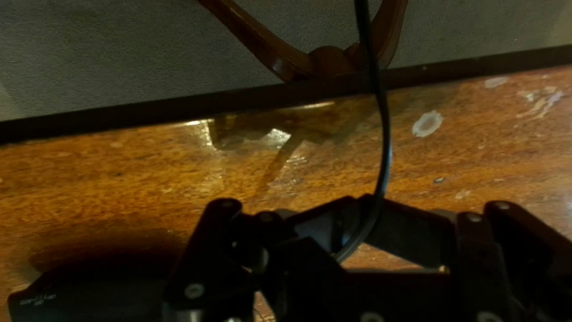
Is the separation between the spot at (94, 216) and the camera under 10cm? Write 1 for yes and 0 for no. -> 0
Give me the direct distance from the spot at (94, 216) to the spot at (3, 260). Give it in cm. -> 6cm
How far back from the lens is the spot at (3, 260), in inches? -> 7in
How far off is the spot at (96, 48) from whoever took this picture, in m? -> 0.81m
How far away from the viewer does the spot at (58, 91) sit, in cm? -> 86cm
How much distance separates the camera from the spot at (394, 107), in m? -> 0.15m
